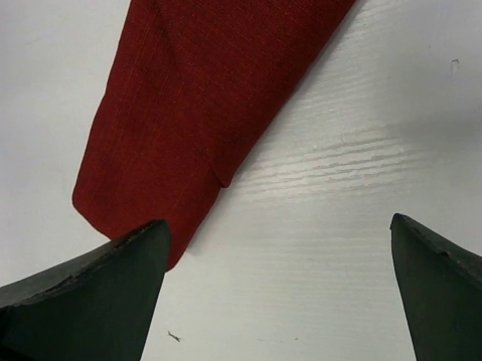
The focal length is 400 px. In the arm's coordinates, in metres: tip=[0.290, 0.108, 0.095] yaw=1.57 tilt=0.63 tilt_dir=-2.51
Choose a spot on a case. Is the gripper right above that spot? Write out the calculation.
Case: at (221, 81)
Where the gripper would land: (336, 165)
Offset right in the picture ≈ -0.046 m
Offset up in the picture ≈ 0.046 m
Picture right, in the arm's axes = (cos(yaw), sin(yaw)) = (cos(1.57), sin(1.57)) = (0.001, 1.000)
Picture up, in the arm's axes = (-sin(yaw), cos(yaw)) = (-1.000, 0.001)
Move = offset right × picture right + offset up × picture up = -0.046 × (0.001, 1.000) + 0.046 × (-1.000, 0.001) = (-0.046, -0.046) m
Target = tip + move = (0.290, 0.108) + (-0.046, -0.046) = (0.244, 0.062) m
Length of the move = √((-0.046)² + (-0.046)²) = 0.065 m
Lined up (within 0.02 m)? 0.065 ≥ 0.02, so no
